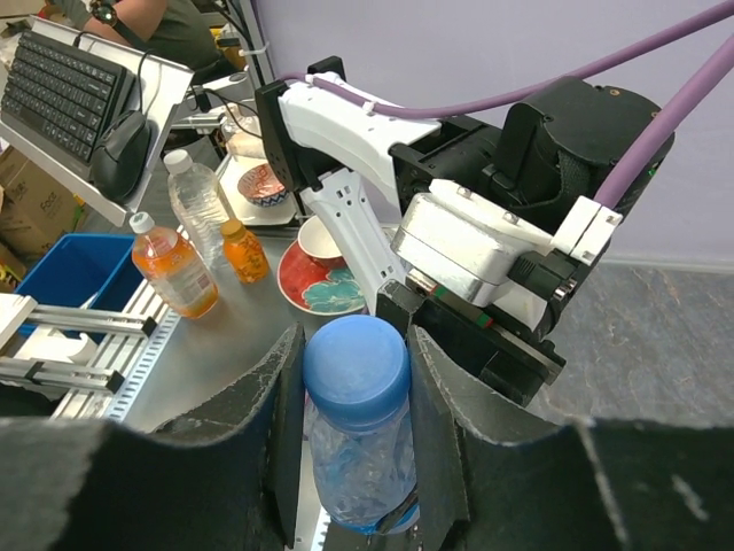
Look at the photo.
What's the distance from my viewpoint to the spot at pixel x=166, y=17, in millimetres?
The camera is 1324 millimetres from the spot at pixel x=166, y=17.

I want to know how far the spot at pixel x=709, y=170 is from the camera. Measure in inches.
That's 25.6 inches.

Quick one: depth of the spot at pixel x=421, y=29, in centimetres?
About 59.4 centimetres from the camera.

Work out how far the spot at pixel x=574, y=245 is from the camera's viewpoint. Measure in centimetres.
The camera is 14.2 centimetres from the spot at pixel x=574, y=245.

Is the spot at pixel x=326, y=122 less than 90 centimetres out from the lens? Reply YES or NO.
YES

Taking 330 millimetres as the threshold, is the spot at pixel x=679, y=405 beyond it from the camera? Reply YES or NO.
YES

